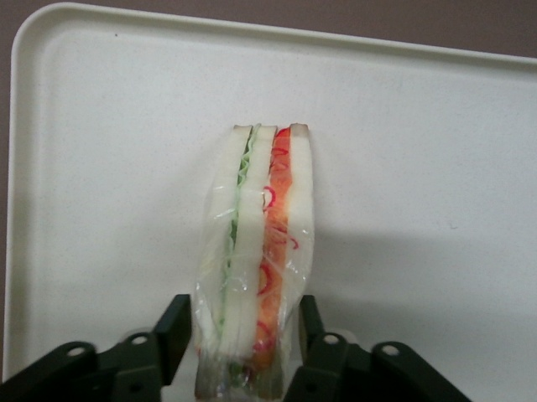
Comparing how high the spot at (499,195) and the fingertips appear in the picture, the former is higher.
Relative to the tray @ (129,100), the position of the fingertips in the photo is lower.
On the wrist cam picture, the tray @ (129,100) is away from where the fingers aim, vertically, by 11.0 centimetres up.
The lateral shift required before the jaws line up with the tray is 7.5 centimetres to the left.
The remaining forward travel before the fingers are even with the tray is 5.6 centimetres.
